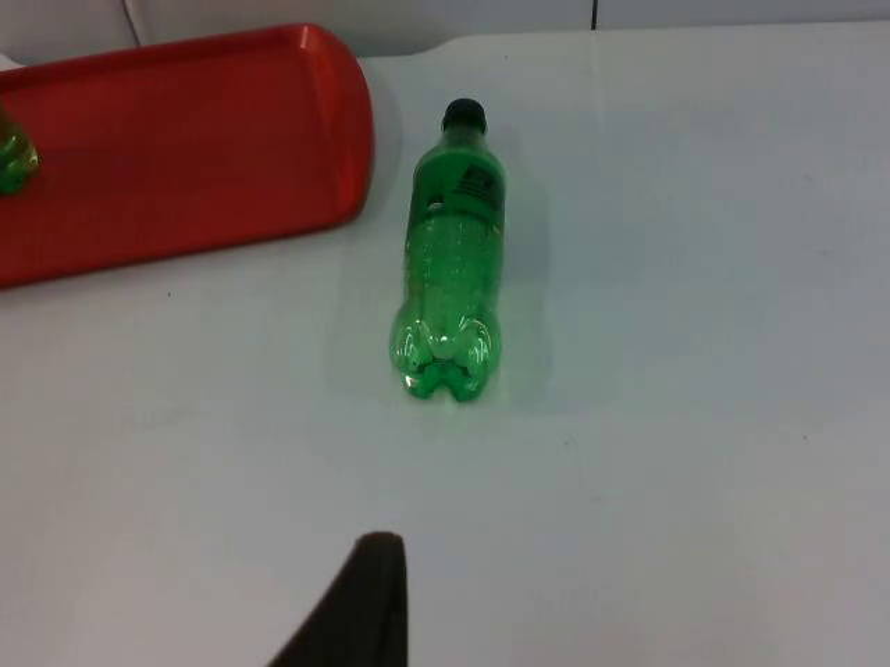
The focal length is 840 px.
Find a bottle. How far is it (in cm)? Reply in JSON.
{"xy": [447, 332], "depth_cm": 45.3}
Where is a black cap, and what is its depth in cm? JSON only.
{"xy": [465, 111], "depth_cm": 59.5}
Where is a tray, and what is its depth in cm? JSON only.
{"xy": [196, 145], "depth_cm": 65.2}
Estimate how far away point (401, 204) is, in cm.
59.9
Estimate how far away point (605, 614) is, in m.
0.401
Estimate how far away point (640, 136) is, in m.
0.633
